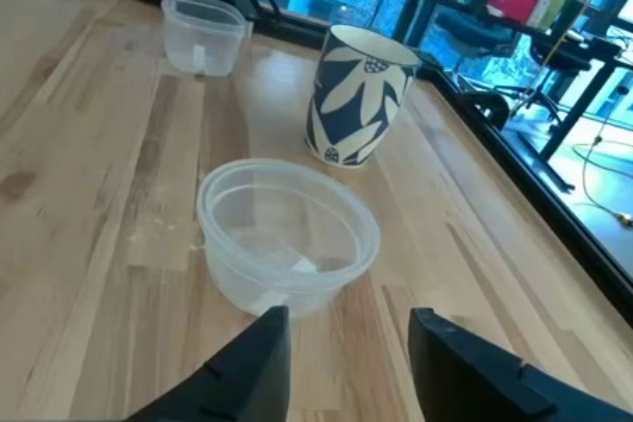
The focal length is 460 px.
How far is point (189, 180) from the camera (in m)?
0.339
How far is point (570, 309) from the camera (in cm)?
37.1
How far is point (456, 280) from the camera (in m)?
0.351
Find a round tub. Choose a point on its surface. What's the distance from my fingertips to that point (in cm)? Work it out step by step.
Where the fingertips would meet: pixel (353, 324), depth ≈ 10.9 cm
Round tub: pixel (287, 248), depth ≈ 31.7 cm
Ahead = object depth - fingertip depth = 31.7 - 10.9 = 20.8 cm
Right of the fingertips ≈ -2.6 cm
Down from the fingertips ≈ -1.8 cm
Total distance = √(ahead² + right² + down²) = √(20.8² + (-2.6)² + (-1.8)²) = 21.0 cm
